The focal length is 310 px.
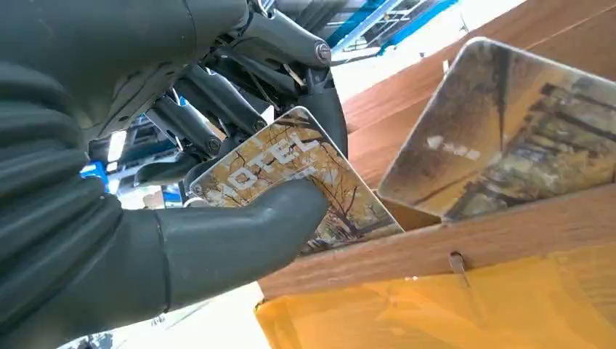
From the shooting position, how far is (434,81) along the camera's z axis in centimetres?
22.5

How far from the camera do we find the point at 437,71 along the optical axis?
220mm
